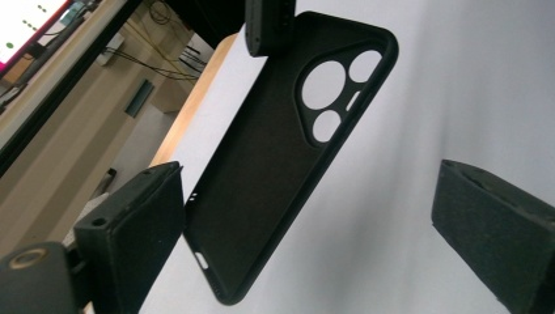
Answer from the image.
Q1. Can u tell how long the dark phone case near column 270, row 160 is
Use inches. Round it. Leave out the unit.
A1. 6

